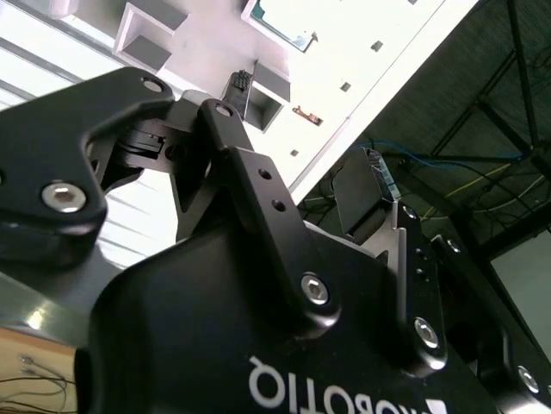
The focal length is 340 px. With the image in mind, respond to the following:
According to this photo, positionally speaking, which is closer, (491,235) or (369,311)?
(369,311)

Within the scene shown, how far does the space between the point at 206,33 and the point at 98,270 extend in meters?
0.24

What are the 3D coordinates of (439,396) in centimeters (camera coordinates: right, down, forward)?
(3.7, 4.3, 7.6)

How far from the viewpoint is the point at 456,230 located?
4.790ft

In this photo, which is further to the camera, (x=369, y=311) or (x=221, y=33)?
(x=221, y=33)

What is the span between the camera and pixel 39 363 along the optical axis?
0.93m

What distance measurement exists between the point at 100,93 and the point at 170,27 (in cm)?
17.2

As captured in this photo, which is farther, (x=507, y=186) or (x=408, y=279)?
(x=507, y=186)

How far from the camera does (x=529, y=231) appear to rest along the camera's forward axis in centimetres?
111.8

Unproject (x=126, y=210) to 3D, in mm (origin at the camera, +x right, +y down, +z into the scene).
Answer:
(-175, 5, 406)

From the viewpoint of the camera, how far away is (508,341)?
0.307ft

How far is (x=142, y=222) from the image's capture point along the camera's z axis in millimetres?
421

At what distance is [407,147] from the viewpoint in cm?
124.8

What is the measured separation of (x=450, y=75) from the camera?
107.2 cm

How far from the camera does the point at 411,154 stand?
48.74 inches

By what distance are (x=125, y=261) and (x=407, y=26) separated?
1.416 ft

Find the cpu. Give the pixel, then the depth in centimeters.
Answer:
[280,21], 24.5 centimeters

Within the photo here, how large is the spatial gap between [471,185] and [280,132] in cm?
131.2
